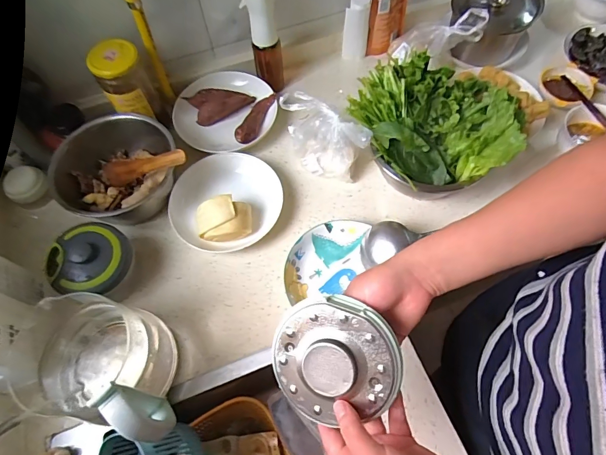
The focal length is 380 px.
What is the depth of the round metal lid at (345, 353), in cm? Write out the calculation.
Edges: (337, 295), (337, 427)
Actual span ≈ 13.2 cm
Span in the image = 427 − 295 = 132 px
Distance from the camera = focal length × actual span ÷ span in the image = 380 × 13.2 ÷ 132 = 38.0 cm
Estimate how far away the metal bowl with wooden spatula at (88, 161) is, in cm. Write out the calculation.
Edges: (47, 170), (174, 170)
Actual span ≈ 23.2 cm
Span in the image = 174 − 47 = 127 px
Distance from the camera = focal length × actual span ÷ span in the image = 380 × 23.2 ÷ 127 = 69.4 cm
